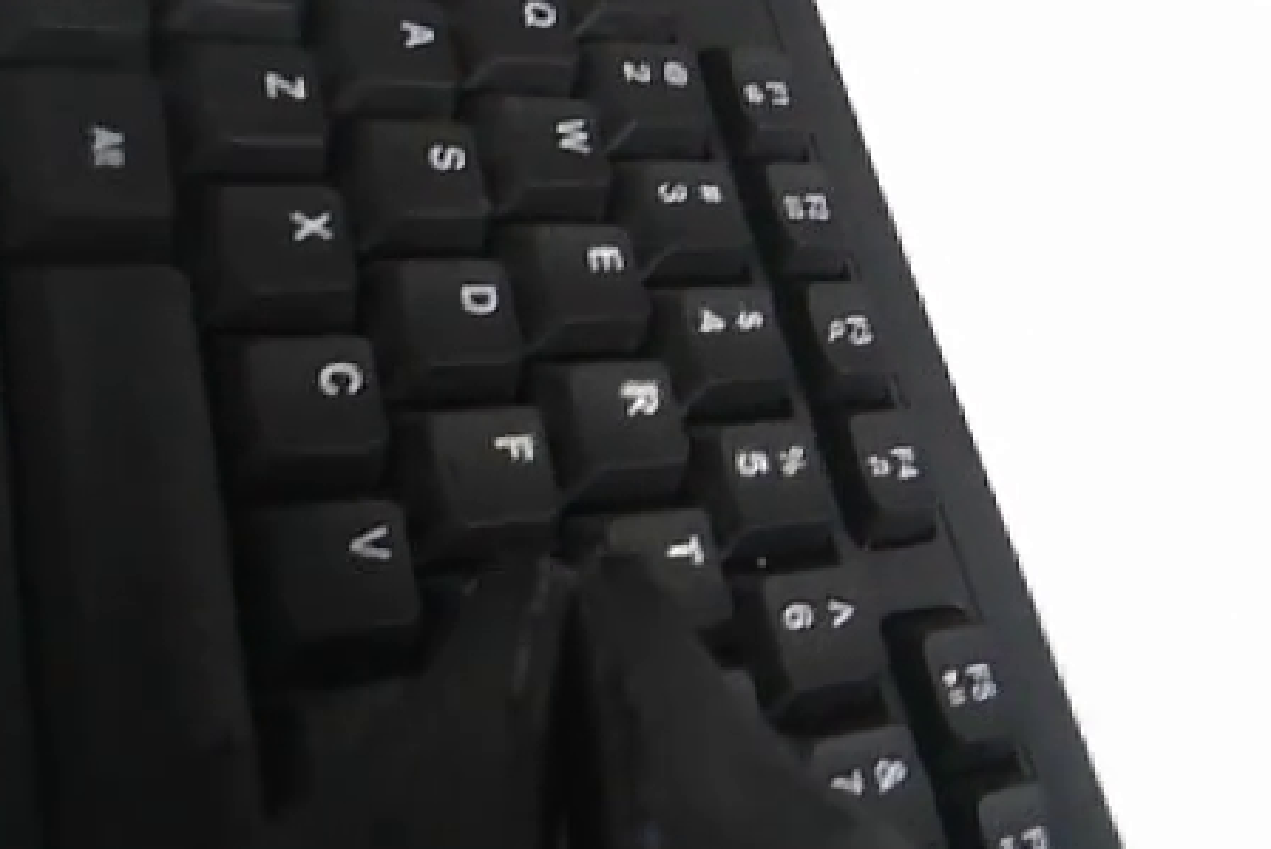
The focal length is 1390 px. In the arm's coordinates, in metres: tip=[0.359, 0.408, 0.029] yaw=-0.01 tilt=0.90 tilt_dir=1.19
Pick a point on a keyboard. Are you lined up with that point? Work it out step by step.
Keyboard: at (327, 191)
Spot straight below the gripper: (454, 771)
Gap right in the picture ~ -0.019 m
Gap up in the picture ~ 0.063 m
Picture right, in the arm's axes = (cos(yaw), sin(yaw)) = (cos(-0.01), sin(-0.01)) = (1.000, -0.010)
Picture up, in the arm's axes = (-sin(yaw), cos(yaw)) = (0.010, 1.000)
Move = gap right * picture right + gap up * picture up = -0.019 * (1.000, -0.010) + 0.063 * (0.010, 1.000) = (-0.018, 0.063) m
New position = tip + move = (0.359, 0.408) + (-0.018, 0.063) = (0.341, 0.471) m
Distance to move = sqrt((-0.018)**2 + 0.063**2) = 0.066 m
Lined up (within 0.02 m)? 0.066 >= 0.02, so no
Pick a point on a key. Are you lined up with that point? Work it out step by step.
Key: at (80, 171)
Spot straight below the gripper: (454, 771)
Gap right in the picture ~ -0.046 m
Gap up in the picture ~ 0.059 m
Picture right, in the arm's axes = (cos(yaw), sin(yaw)) = (cos(-0.01), sin(-0.01)) = (1.000, -0.010)
Picture up, in the arm's axes = (-sin(yaw), cos(yaw)) = (0.010, 1.000)
Move = gap right * picture right + gap up * picture up = -0.046 * (1.000, -0.010) + 0.059 * (0.010, 1.000) = (-0.045, 0.059) m
New position = tip + move = (0.359, 0.408) + (-0.045, 0.059) = (0.314, 0.467) m
Distance to move = sqrt((-0.045)**2 + 0.059**2) = 0.074 m
Lined up (within 0.02 m)? 0.074 >= 0.02, so no
